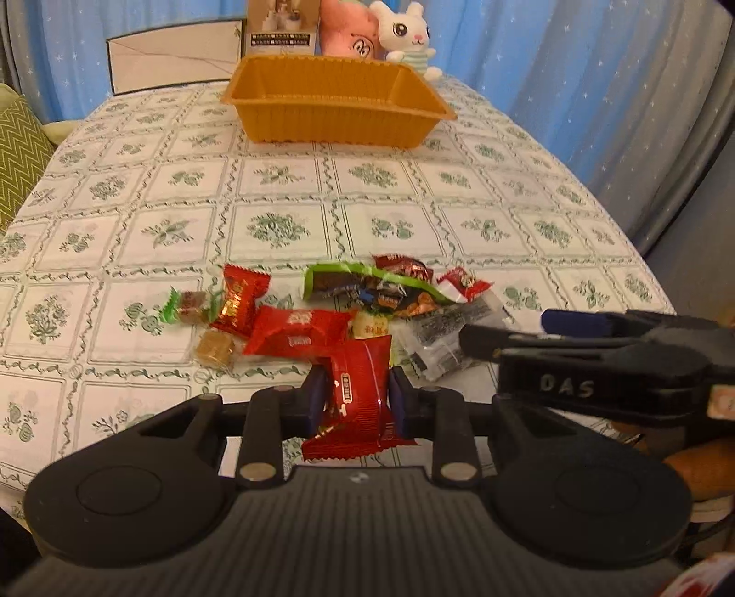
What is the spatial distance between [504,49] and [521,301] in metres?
0.848

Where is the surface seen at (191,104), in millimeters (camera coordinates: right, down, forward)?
(-264, -295, 437)

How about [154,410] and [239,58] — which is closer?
[154,410]

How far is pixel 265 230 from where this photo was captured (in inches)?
11.18

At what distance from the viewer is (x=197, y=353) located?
0.194 m

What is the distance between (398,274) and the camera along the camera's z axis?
9.14 inches

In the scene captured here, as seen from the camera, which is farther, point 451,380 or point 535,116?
point 535,116

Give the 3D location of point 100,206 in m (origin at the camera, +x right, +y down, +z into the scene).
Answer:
(-0.268, -0.087, 0.275)

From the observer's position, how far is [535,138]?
34.67 inches

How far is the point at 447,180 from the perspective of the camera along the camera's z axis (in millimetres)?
379

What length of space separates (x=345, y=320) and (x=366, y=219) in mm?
131

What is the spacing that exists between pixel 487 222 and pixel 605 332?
0.186m

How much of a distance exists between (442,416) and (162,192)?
336 mm

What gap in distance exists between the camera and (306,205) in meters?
0.311

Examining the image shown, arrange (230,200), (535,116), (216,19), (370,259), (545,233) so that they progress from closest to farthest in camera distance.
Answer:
(370,259) < (230,200) < (545,233) < (216,19) < (535,116)

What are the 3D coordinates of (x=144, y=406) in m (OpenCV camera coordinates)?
(-0.133, 0.072, 0.174)

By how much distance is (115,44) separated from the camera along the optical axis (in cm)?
38.3

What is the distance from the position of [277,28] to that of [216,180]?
39.7 cm

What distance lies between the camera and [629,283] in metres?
0.321

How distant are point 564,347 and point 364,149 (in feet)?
1.127

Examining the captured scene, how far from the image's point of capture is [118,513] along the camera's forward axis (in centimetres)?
3.9

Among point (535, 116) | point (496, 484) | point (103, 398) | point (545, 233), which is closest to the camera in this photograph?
point (496, 484)
